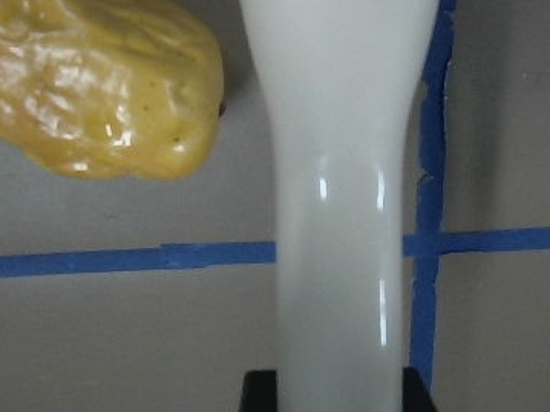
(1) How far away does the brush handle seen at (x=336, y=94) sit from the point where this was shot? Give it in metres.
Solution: Relative to the camera, the brush handle seen at (x=336, y=94) sits at a depth of 0.123 meters.
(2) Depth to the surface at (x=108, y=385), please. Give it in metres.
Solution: Measured from the camera, the surface at (x=108, y=385) is 0.302 meters away.
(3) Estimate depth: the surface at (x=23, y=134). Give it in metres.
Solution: The camera depth at the surface at (x=23, y=134) is 0.205 meters.
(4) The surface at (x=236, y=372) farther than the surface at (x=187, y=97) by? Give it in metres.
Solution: Compared with the surface at (x=187, y=97), the surface at (x=236, y=372) is farther from the lens by 0.099 meters.
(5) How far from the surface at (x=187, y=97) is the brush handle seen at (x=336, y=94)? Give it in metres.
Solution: The Euclidean distance from the brush handle seen at (x=336, y=94) to the surface at (x=187, y=97) measures 0.087 meters.
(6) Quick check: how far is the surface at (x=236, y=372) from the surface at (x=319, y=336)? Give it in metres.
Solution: Between the surface at (x=236, y=372) and the surface at (x=319, y=336), the distance is 0.178 meters.
